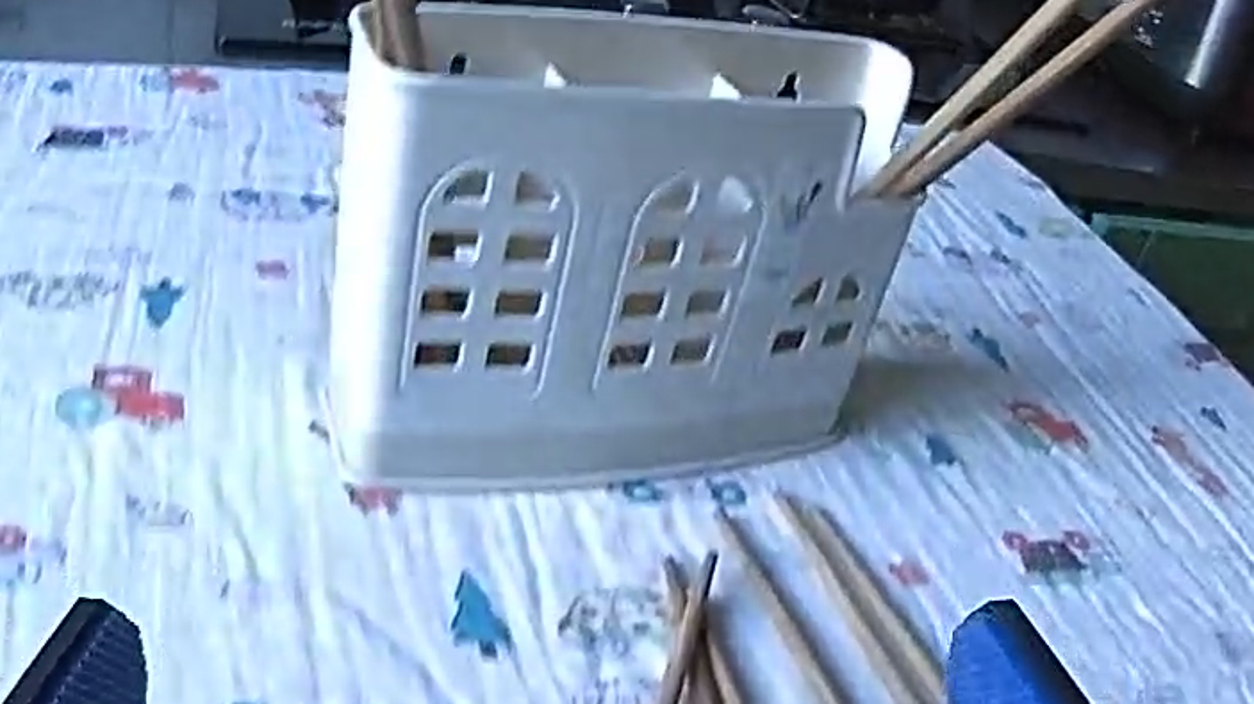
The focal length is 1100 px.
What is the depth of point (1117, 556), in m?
0.386
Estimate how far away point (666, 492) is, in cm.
37.8
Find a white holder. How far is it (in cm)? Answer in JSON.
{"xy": [609, 252], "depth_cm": 32.4}
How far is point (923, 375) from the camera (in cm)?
47.3
